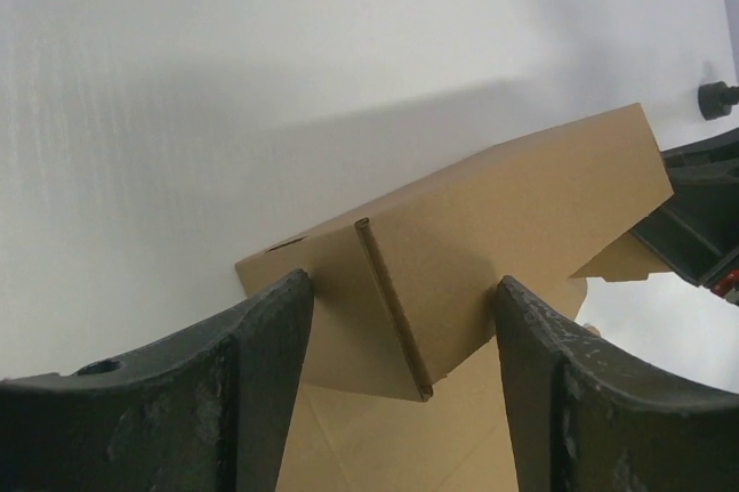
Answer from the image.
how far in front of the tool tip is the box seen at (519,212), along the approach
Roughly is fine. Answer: 2 centimetres
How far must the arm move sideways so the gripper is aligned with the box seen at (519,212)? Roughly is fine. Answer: right: 4 centimetres
